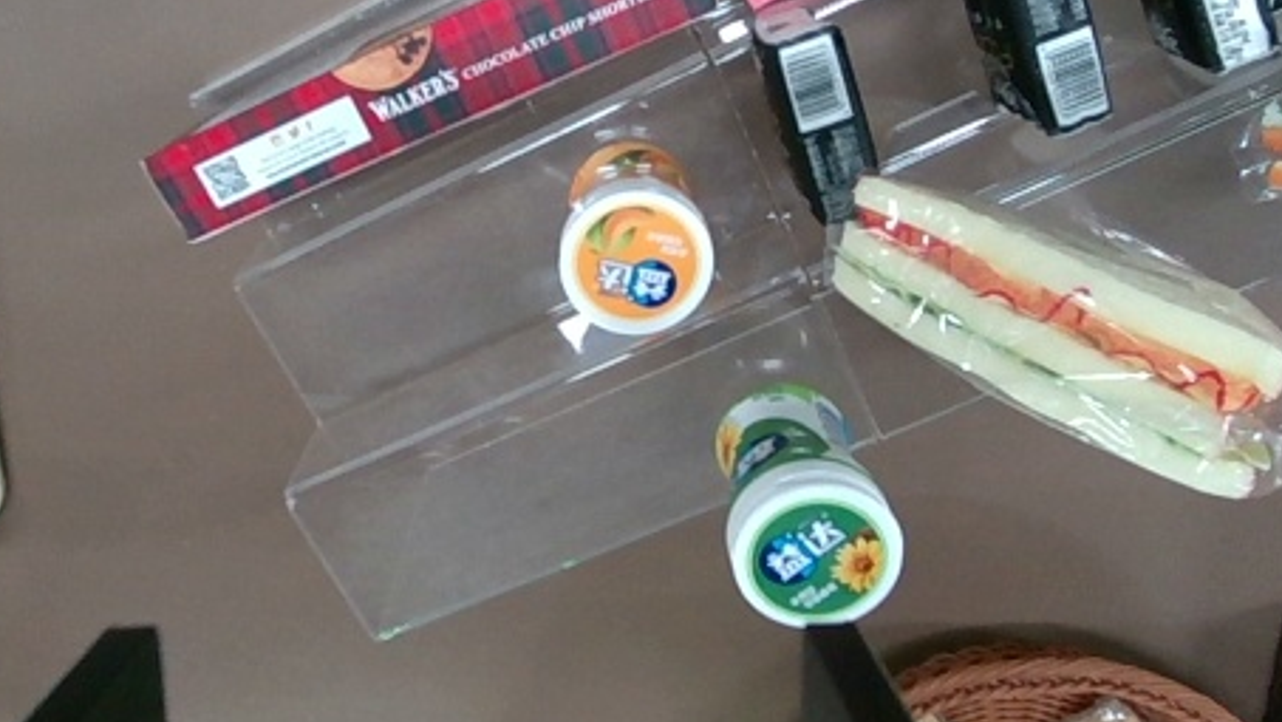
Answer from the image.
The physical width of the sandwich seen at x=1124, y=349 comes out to 57 mm.
